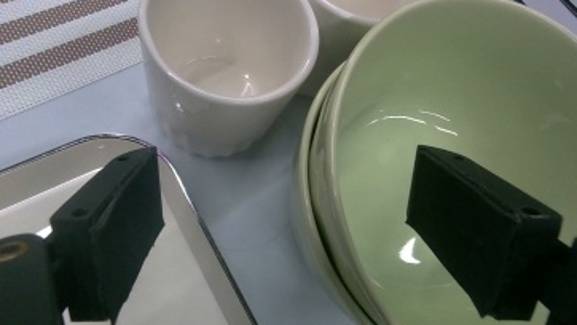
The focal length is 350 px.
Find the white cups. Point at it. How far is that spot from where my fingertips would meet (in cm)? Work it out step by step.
Where the fingertips would meet: at (282, 167), depth ~ 11.4 cm
White cups: at (228, 58), depth ~ 17.9 cm
Forward = object depth - fingertip depth = 17.9 - 11.4 = 6.5 cm
Right of the fingertips ~ -2.2 cm
Down from the fingertips ~ -5.2 cm
Distance = sqrt(forward**2 + right**2 + down**2) = sqrt(6.5**2 + (-2.2)**2 + (-5.2)**2) = 8.6 cm
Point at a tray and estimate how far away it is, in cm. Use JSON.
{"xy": [177, 193], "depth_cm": 14.2}
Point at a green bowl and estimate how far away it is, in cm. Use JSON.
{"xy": [493, 112], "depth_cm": 14.7}
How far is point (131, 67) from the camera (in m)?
0.178
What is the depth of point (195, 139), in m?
0.148
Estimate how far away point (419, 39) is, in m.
0.126
